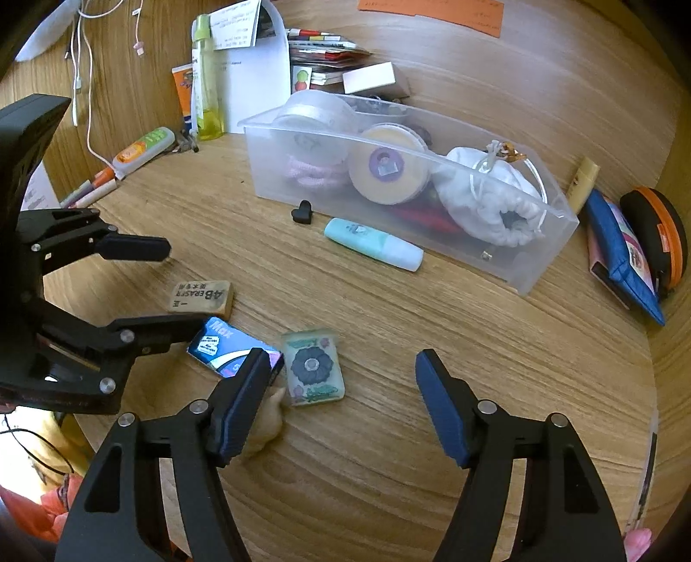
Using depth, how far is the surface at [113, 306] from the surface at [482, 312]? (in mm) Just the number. 262
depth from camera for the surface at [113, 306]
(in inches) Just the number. 5.6
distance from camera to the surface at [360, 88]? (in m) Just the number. 0.274
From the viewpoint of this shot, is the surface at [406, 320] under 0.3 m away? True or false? True.
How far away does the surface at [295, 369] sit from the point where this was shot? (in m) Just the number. 0.121
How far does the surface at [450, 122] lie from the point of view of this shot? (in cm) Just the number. 23.2
